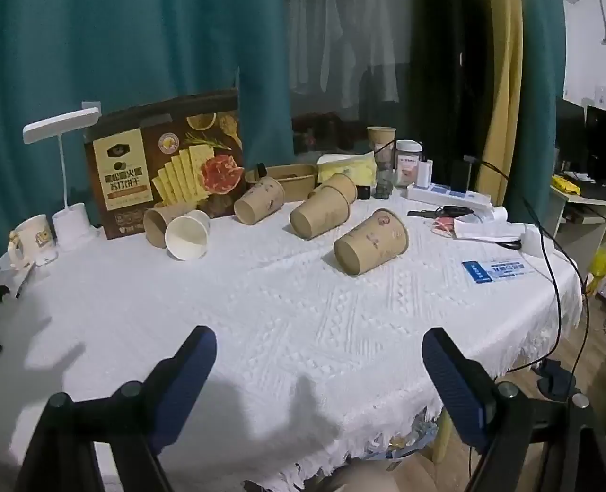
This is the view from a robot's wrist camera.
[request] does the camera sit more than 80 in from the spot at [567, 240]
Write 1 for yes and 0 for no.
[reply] 0
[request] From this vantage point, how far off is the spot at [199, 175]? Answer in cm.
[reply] 54.2 cm
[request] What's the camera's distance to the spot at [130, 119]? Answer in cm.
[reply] 44.6 cm
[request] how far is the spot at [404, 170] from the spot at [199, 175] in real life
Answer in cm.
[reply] 46.8 cm
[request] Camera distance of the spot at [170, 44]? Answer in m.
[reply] 0.490 m
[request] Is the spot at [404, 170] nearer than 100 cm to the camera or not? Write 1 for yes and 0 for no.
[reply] 1
